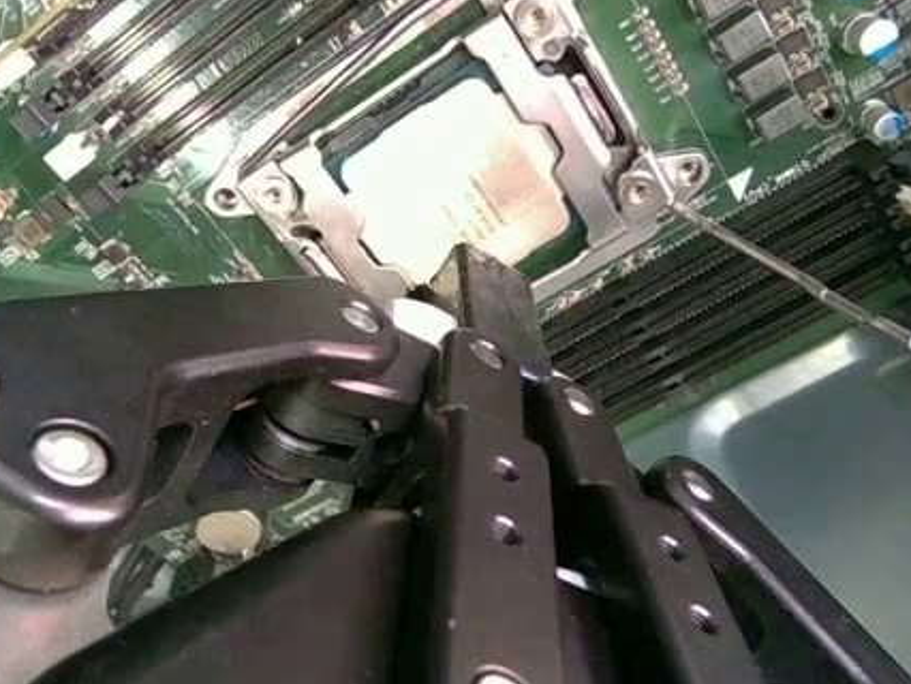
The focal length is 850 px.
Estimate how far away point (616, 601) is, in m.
0.087
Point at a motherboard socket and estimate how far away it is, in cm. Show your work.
Position in the image: (452, 165)
Opposite edges: (396, 39), (586, 276)
Size in the image = sqrt((586 - 396)**2 + (276 - 39)**2) = 304 px
Actual size ~ 7.3 cm
Depth = focal length * actual size / size in the image = 850 * 7.3 / 304 = 20.4 cm
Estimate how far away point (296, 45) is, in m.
0.181
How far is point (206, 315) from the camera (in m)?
0.096
